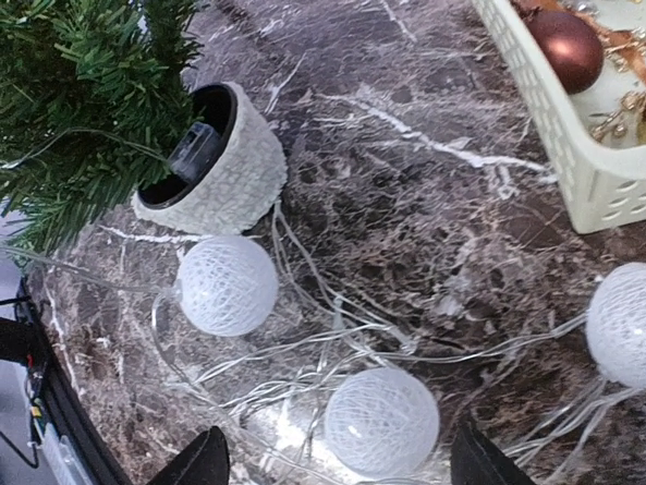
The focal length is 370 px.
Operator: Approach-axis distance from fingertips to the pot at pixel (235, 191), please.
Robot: 15.5 cm in the pointing direction.
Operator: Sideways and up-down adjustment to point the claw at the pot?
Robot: 6.4 cm left and 3.2 cm up to line up with the pot.
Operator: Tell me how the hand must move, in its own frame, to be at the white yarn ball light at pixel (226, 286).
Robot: 5.1 cm left, 0.9 cm up and 7.8 cm forward, gripper frame.
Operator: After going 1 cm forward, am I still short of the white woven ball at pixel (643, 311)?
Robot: yes
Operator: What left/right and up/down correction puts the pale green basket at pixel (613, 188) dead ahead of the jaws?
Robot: It needs 9.7 cm right and 6.5 cm up.
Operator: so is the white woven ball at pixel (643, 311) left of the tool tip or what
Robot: no
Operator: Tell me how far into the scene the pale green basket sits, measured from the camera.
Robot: 10.6 cm from the camera.
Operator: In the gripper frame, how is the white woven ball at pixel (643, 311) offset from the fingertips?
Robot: The hand-frame displacement from the fingertips to the white woven ball at pixel (643, 311) is 10.7 cm right, 2.9 cm up and 2.1 cm forward.
